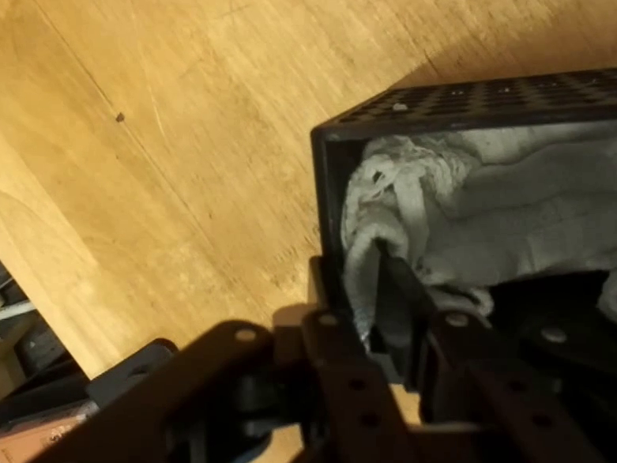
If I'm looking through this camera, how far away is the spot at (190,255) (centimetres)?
34.6
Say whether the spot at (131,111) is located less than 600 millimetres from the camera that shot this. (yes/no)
Yes
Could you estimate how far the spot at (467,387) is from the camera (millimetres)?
109
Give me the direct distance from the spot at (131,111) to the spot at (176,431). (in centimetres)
26.7
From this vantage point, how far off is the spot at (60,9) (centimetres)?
32.0
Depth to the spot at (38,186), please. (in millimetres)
363
